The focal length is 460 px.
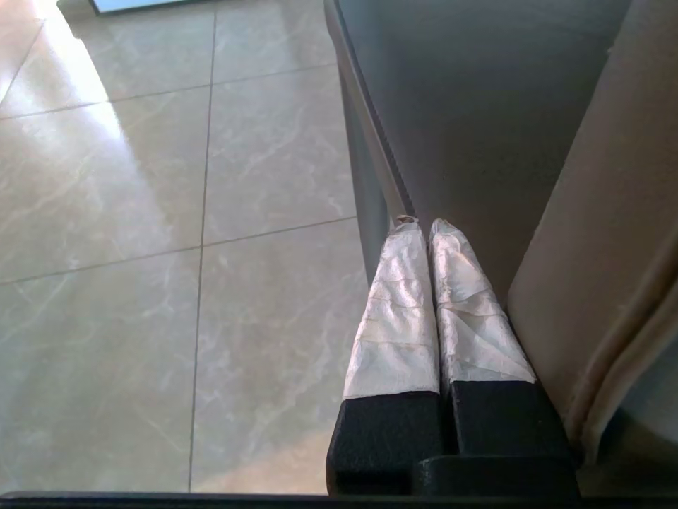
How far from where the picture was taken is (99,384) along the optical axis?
2.707ft

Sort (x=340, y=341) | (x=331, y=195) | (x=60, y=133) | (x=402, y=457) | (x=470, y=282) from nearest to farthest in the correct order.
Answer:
(x=402, y=457) → (x=470, y=282) → (x=340, y=341) → (x=331, y=195) → (x=60, y=133)

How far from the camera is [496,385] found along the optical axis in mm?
78

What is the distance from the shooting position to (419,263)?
11.0 centimetres

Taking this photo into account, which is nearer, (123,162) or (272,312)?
(272,312)

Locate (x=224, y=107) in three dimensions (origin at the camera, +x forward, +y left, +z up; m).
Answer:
(1.299, 0.308, 0.405)

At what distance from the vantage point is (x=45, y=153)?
1.264 metres

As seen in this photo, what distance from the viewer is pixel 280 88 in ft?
4.337

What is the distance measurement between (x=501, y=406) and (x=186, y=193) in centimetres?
110.5

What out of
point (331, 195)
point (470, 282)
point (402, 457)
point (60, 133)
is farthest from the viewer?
point (60, 133)

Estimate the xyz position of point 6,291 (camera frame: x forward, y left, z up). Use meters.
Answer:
(0.985, 0.666, -0.075)

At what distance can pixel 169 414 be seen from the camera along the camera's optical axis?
774 millimetres

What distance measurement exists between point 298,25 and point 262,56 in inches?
8.01

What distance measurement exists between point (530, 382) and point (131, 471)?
2.619ft

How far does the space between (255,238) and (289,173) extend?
201 mm

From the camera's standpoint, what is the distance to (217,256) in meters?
0.970

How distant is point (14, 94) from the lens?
1.460 m

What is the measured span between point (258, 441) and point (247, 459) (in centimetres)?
3.0

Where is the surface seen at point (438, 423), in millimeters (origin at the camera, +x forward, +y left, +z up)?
(72, -16, -27)

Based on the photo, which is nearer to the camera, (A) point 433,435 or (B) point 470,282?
(A) point 433,435

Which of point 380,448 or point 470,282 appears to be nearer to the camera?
point 380,448

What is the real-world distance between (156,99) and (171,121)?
0.429 feet

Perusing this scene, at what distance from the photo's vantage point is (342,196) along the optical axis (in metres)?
1.021
